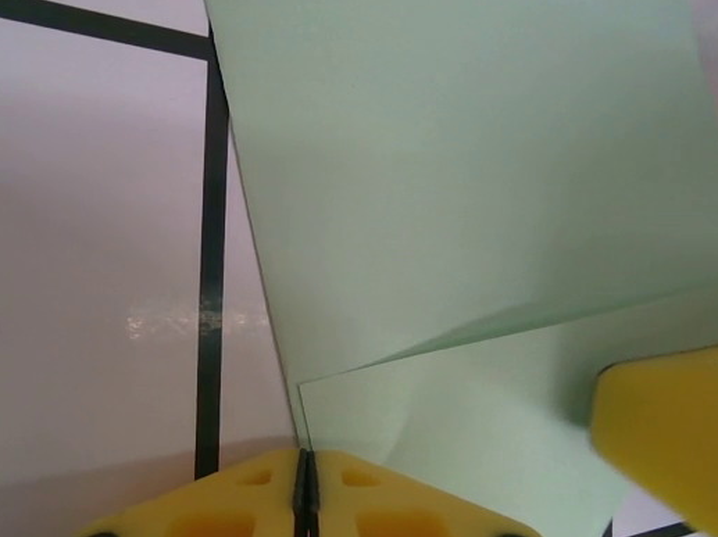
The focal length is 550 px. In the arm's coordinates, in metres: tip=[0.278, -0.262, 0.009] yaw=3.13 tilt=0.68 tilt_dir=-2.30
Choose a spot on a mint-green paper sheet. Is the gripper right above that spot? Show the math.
Mint-green paper sheet: at (477, 139)
Spot straight below the gripper: (301, 470)
Offset right in the picture ≈ 0.040 m
Offset up in the picture ≈ 0.063 m
Picture right, in the arm's axes = (cos(yaw), sin(yaw)) = (cos(3.13), sin(3.13)) = (-1.000, 0.012)
Picture up, in the arm's axes = (-sin(yaw), cos(yaw)) = (-0.012, -1.000)
Move = offset right × picture right + offset up × picture up = 0.040 × (-1.000, 0.012) + 0.063 × (-0.012, -1.000) = (-0.041, -0.063) m
Target = tip + move = (0.278, -0.262) + (-0.041, -0.063) = (0.237, -0.325) m
Length of the move = √((-0.041)² + (-0.063)²) = 0.075 m
Lined up (within 0.02 m)? 0.075 ≥ 0.02, so no
